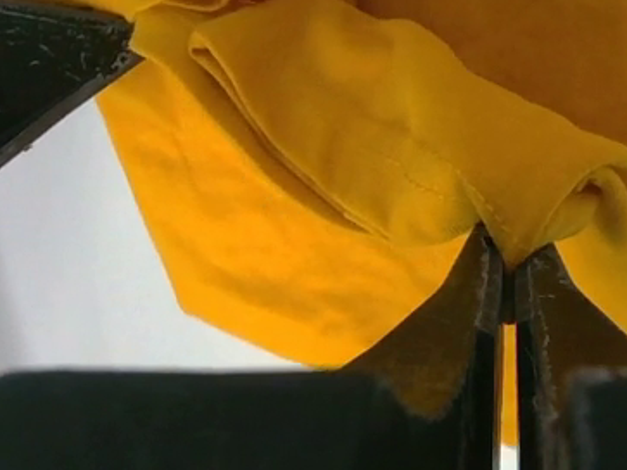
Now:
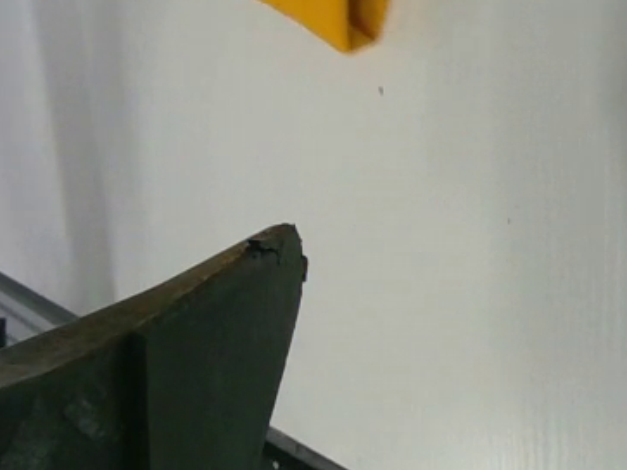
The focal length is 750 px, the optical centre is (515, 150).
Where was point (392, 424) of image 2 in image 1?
out of view
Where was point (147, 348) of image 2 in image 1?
on the gripper
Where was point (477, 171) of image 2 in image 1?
out of view
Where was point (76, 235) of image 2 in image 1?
hidden
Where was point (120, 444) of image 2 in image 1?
on the gripper
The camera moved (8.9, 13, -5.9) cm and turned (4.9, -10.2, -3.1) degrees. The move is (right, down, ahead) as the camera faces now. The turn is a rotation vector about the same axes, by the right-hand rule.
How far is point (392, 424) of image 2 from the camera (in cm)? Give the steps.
Match in image 1: out of view, so can't triangulate
Estimated depth ≈ 36.4 cm
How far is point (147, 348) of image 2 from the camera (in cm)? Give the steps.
Match in image 1: it moves with the camera, so can't triangulate
Estimated depth ≈ 8.8 cm
